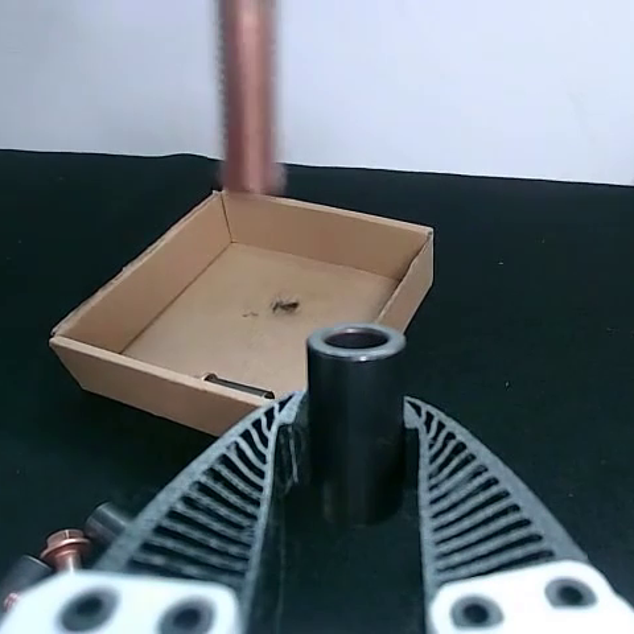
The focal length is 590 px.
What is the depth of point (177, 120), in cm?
51.3
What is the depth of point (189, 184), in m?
0.499
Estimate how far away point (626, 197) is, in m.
0.454
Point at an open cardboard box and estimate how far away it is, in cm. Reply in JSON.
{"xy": [251, 311], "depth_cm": 37.5}
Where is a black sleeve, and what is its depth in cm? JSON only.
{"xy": [353, 420], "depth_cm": 11.5}
